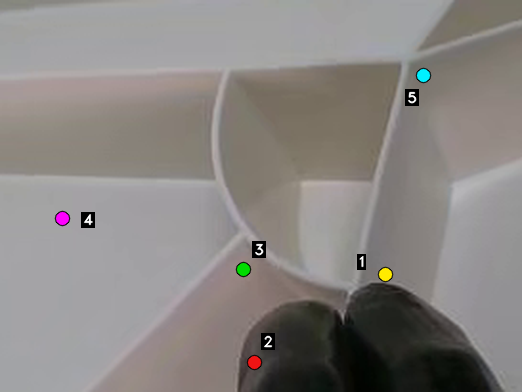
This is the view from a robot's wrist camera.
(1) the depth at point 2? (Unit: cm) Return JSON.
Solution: {"result_cm": 7.9}
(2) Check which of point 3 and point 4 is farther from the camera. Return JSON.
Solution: {"result": "point 4"}
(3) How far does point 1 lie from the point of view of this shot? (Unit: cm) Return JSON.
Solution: {"result_cm": 11.8}
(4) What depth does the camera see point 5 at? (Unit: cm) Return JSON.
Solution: {"result_cm": 12.6}
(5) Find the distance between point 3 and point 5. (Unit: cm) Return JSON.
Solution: {"result_cm": 4.3}
